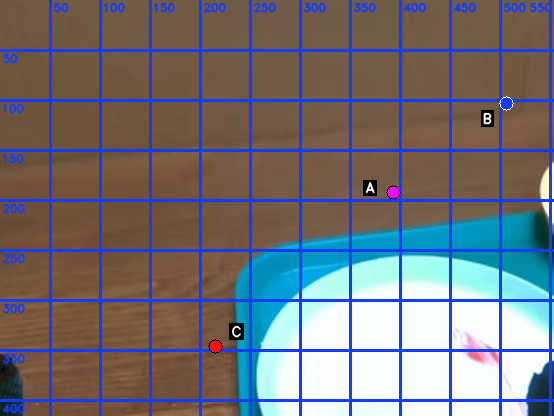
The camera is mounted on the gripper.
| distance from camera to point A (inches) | 18.8 |
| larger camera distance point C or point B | point B |
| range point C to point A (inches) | 8.9 |
